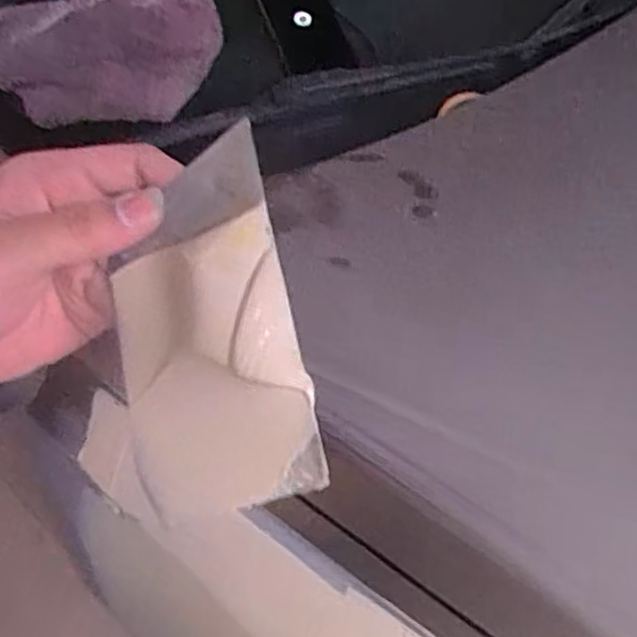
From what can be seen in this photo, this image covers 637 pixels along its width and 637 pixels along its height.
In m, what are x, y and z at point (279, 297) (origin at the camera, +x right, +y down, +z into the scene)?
(-0.014, -0.007, 0.256)

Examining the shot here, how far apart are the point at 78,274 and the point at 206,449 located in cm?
10.2

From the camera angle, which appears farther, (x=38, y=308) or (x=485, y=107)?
(x=485, y=107)

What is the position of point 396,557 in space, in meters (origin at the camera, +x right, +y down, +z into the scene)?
(0.050, 0.154, 0.459)

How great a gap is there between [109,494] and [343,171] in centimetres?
32.7

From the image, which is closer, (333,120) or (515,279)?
(515,279)

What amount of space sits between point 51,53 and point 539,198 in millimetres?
452

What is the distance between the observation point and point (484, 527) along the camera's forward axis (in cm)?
45.8

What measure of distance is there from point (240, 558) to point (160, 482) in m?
0.25

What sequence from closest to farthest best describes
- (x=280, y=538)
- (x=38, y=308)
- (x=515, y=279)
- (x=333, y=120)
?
(x=38, y=308) → (x=280, y=538) → (x=515, y=279) → (x=333, y=120)

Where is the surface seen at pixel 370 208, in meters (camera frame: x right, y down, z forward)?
(0.043, -0.091, 0.589)

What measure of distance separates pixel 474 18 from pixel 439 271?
102.4cm

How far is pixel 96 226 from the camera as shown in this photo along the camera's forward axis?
28.1 cm

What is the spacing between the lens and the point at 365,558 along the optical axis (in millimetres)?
462

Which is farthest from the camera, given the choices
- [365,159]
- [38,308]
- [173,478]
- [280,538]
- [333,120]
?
[333,120]

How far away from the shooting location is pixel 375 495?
476mm

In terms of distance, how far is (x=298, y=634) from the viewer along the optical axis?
46.4 cm

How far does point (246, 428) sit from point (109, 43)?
0.53 m

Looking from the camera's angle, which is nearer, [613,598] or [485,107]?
[613,598]

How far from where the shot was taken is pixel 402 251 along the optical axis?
56.9 cm

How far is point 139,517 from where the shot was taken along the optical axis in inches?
21.52

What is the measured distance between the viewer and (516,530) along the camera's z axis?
1.486 ft

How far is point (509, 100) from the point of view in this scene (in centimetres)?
67.0
